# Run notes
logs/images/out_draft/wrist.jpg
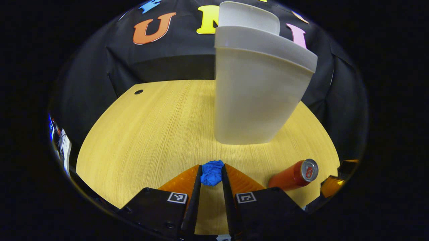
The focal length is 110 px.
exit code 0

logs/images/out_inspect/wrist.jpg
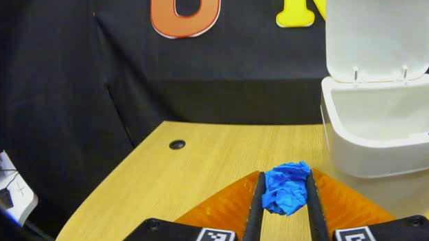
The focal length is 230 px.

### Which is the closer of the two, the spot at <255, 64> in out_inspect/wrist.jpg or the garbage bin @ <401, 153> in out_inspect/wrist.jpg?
the garbage bin @ <401, 153> in out_inspect/wrist.jpg

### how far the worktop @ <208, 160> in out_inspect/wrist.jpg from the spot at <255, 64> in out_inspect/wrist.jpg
0.339 m

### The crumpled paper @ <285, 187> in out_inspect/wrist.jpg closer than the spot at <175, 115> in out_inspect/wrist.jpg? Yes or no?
yes

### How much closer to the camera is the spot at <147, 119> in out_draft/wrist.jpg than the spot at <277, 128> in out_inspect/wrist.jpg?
0.391 m

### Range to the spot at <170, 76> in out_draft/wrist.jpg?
0.572 m

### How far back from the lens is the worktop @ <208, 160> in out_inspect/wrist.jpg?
0.586 m

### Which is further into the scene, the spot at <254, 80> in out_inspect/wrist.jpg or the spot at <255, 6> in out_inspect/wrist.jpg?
the spot at <254, 80> in out_inspect/wrist.jpg

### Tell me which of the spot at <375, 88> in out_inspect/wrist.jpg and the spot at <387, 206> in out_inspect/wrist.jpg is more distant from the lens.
the spot at <375, 88> in out_inspect/wrist.jpg

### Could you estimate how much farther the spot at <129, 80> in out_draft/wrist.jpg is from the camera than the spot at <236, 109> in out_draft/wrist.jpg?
0.388 m

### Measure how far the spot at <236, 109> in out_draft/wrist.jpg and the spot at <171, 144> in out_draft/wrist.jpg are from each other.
0.167 m

